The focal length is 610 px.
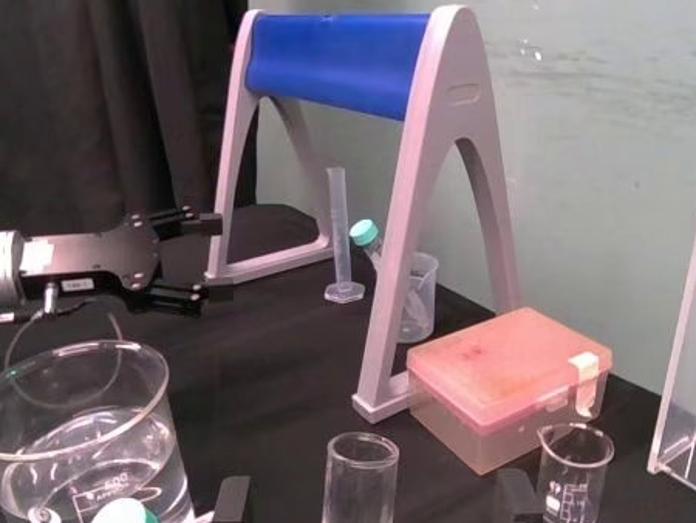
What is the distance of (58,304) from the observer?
43.3 centimetres

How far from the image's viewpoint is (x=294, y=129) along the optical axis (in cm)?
64.2

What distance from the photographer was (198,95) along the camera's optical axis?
94.7 cm

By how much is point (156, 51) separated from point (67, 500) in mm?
795

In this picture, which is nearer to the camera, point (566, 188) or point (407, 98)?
point (407, 98)

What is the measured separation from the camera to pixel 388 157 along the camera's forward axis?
1.11 metres

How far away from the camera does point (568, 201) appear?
804 millimetres

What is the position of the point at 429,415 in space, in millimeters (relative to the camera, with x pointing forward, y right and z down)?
(421, 56, 107)

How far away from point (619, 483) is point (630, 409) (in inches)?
3.17

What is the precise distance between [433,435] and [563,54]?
536 mm

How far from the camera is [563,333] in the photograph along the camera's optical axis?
0.43 meters

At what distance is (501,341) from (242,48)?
1.227 ft

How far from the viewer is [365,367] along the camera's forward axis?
0.44 m

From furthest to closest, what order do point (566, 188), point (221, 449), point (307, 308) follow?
point (566, 188) → point (307, 308) → point (221, 449)

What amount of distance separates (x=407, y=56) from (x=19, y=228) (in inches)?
41.76

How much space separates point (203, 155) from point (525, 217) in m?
0.50

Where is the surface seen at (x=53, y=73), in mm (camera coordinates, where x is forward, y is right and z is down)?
(1097, -534, -341)

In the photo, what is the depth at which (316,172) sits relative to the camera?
0.66 m

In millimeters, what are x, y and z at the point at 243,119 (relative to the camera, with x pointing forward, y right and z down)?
(611, -104, -141)

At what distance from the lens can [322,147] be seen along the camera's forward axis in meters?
1.29

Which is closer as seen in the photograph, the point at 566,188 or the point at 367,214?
the point at 566,188

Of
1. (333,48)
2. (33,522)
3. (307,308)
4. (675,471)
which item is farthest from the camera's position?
(307,308)
